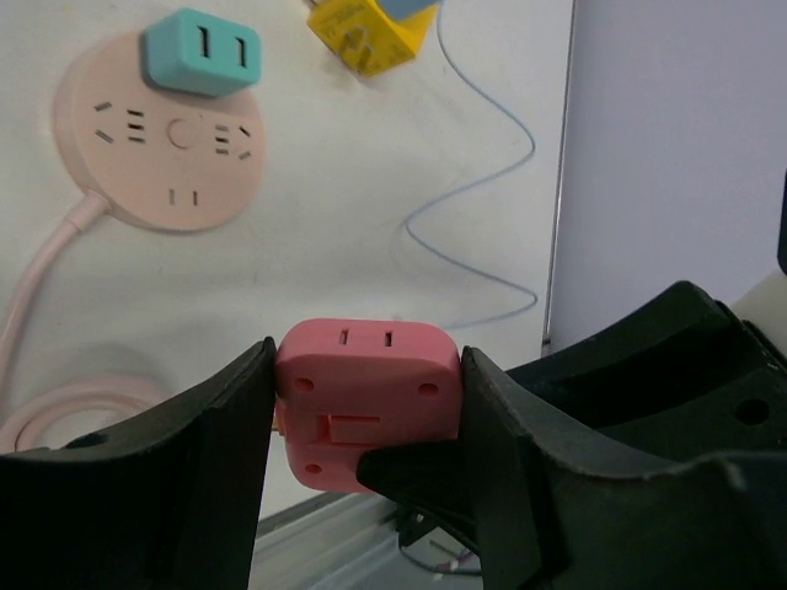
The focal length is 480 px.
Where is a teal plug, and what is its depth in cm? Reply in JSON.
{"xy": [203, 54], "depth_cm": 20.9}
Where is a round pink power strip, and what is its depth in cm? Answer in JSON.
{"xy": [174, 159], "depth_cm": 24.8}
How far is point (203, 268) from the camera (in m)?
0.30
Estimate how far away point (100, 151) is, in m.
0.22
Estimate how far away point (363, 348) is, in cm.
13.4
